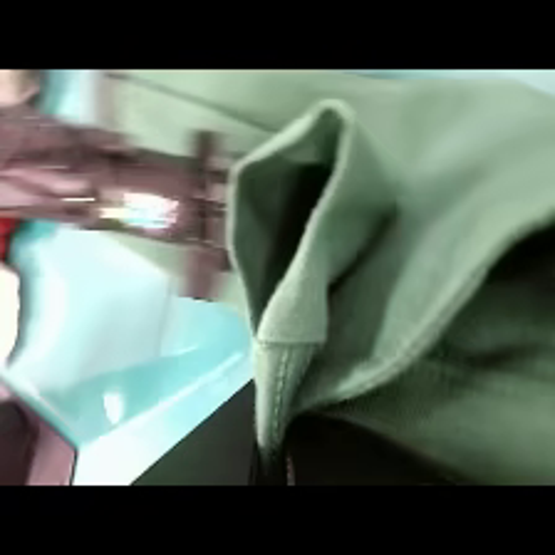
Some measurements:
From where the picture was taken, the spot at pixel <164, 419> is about 59 cm away.
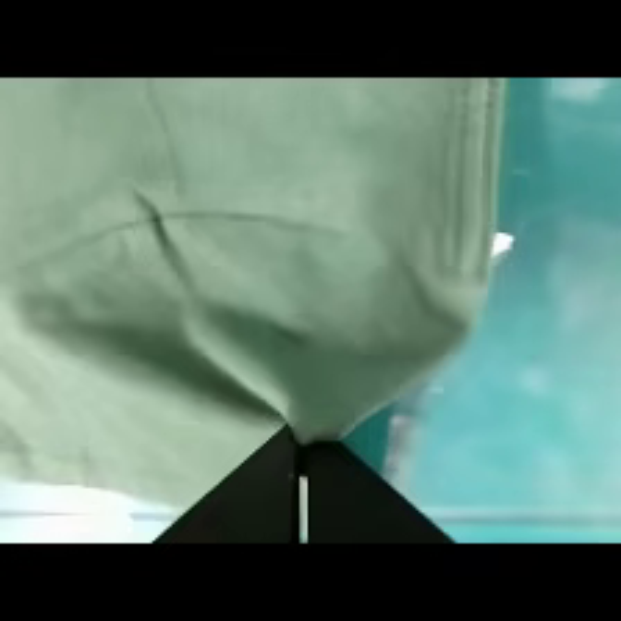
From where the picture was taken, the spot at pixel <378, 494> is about 12 cm away.
